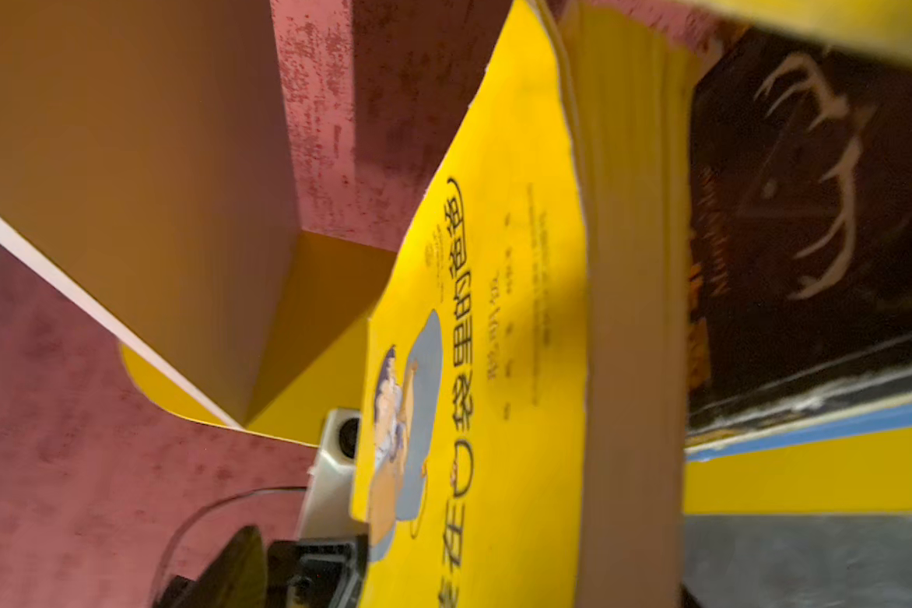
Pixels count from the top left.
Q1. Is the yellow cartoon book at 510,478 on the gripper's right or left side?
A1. That's right.

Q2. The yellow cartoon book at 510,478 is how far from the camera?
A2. Maybe 0.085 m.

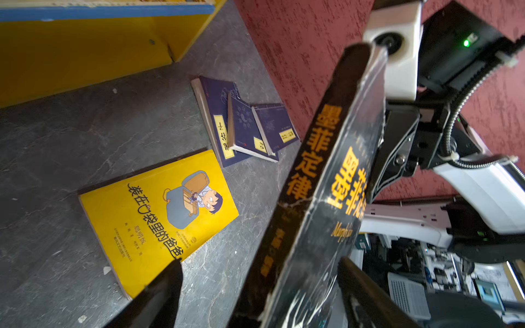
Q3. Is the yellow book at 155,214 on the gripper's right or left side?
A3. That's left.

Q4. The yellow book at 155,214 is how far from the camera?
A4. Maybe 0.285 m.

